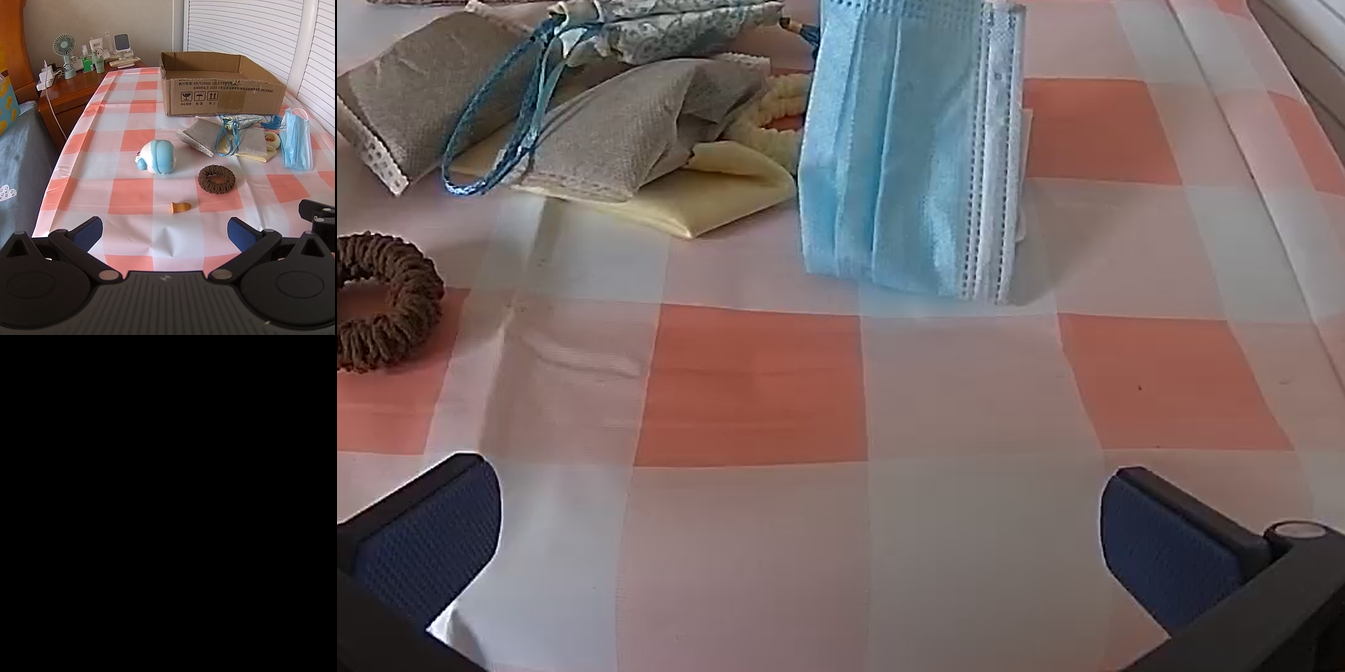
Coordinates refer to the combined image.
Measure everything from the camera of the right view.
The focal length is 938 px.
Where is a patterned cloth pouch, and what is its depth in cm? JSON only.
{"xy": [667, 20], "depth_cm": 30.2}
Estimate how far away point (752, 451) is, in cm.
22.7
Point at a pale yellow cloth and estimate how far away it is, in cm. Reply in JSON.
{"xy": [712, 202], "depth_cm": 27.5}
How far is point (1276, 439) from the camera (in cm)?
23.4
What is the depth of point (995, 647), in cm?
19.5
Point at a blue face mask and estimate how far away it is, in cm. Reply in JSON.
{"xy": [918, 146], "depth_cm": 25.9}
